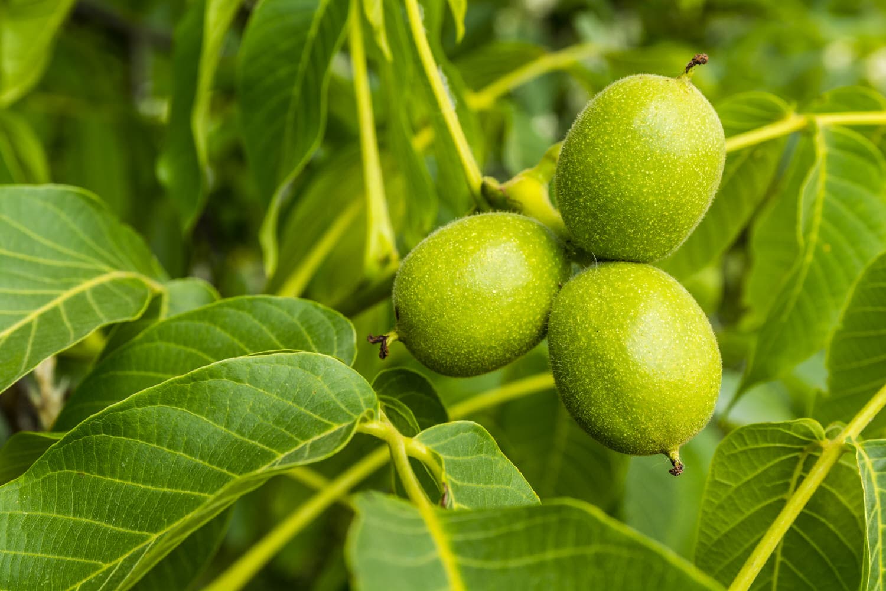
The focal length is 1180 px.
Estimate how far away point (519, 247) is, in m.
0.250
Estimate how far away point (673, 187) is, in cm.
24.2
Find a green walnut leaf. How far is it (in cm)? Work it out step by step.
Position in the image: (208, 346)
Opposite edges: (65, 405), (336, 312)
Size in pixels = √((336 − 65)² + (405 − 312)²) = 287 px
Actual size ≈ 6.2 cm
Distance = focal length × actual size ÷ size in pixels = 1180 × 6.2 ÷ 287 = 25.5 cm
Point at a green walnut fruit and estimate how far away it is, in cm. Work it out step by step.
Position in the image: (634, 358)
Opposite edges: (590, 268), (680, 471)
Size in pixels = √((680 − 590)² + (471 − 268)²) = 222 px
Actual size ≈ 4.5 cm
Distance = focal length × actual size ÷ size in pixels = 1180 × 4.5 ÷ 222 = 23.9 cm
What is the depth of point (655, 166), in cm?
24.1
